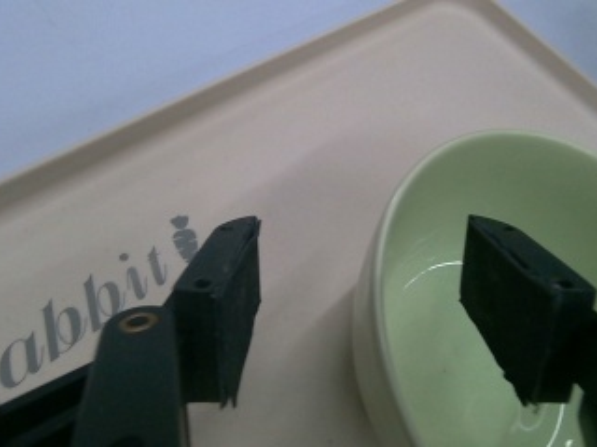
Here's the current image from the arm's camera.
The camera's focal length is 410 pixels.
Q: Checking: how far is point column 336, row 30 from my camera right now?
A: 21.0cm
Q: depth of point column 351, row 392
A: 14.1cm
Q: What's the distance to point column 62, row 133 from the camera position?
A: 16.2cm
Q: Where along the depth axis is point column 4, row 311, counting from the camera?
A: 12.8cm
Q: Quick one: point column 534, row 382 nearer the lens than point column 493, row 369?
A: yes
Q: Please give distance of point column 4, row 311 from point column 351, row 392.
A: 11.4cm
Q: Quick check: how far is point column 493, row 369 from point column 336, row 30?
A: 17.7cm
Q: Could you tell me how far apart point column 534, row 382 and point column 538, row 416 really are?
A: 9.7cm
